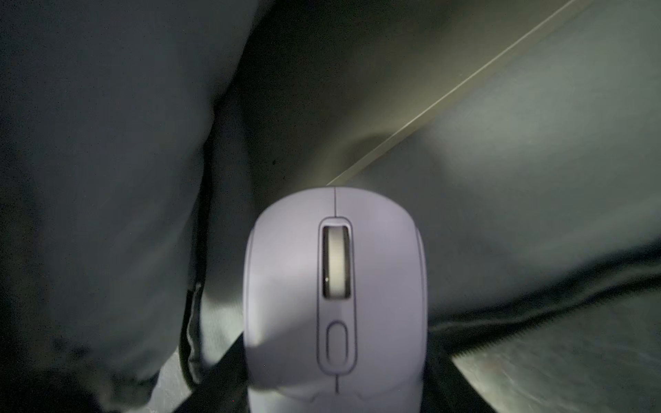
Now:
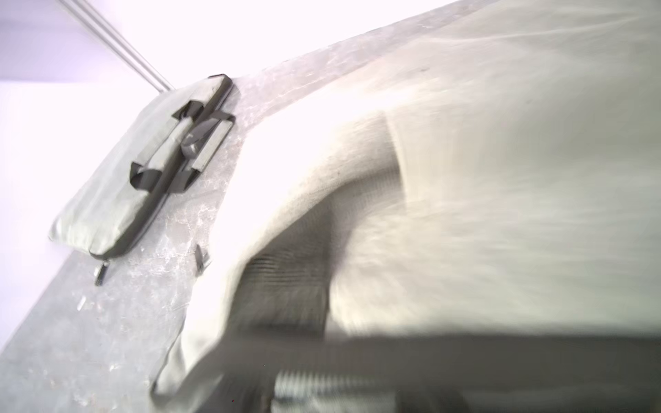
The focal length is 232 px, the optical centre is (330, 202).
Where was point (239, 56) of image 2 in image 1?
out of view
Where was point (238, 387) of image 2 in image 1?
on the gripper
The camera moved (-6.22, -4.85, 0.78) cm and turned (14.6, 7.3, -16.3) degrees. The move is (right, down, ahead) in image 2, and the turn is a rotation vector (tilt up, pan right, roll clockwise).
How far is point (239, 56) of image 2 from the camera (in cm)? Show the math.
Match in image 1: out of view, so can't triangulate
Depth ~ 52.6 cm
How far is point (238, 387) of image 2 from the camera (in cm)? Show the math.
Match in image 1: it moves with the camera, so can't triangulate
Depth ~ 6.3 cm
